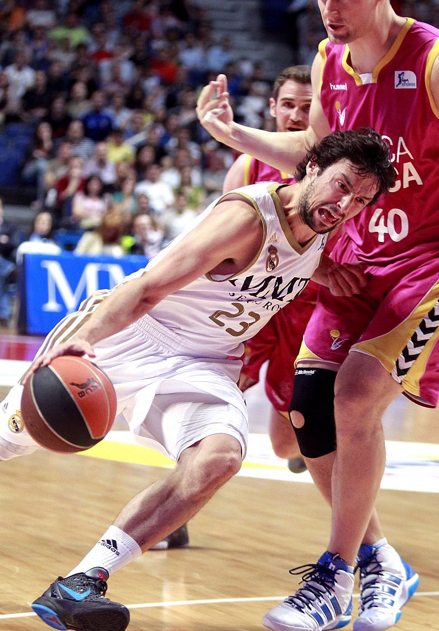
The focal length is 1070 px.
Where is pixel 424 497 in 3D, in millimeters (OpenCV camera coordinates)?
(1077, 952, 5631)

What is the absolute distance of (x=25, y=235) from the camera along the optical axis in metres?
13.8

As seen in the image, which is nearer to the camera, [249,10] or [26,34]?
[26,34]

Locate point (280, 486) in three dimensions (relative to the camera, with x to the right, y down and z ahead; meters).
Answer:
(0.32, 0.91, 5.71)

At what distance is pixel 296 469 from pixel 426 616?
60.1 inches

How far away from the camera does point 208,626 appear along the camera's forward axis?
11.1 ft

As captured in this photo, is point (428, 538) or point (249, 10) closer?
point (428, 538)

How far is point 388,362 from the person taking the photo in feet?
11.4

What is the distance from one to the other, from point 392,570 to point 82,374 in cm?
142

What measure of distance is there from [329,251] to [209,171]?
1209 cm

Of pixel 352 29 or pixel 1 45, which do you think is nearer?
pixel 352 29

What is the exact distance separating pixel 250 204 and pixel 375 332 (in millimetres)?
623

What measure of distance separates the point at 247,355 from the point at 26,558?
55.4 inches

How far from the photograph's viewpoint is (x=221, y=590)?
3816 millimetres

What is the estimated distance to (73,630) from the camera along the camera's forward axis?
3122 mm

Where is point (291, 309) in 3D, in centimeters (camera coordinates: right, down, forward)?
(32, -3, 480)

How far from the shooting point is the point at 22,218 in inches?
582

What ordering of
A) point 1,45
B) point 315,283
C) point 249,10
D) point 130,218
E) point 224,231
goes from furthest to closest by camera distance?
point 249,10, point 1,45, point 130,218, point 315,283, point 224,231

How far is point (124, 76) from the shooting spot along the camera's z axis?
55.4ft

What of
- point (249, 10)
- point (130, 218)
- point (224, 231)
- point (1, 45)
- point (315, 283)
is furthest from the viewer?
point (249, 10)

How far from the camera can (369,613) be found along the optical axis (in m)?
3.48

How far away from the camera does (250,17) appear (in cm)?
1968

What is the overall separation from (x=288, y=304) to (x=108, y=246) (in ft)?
26.5
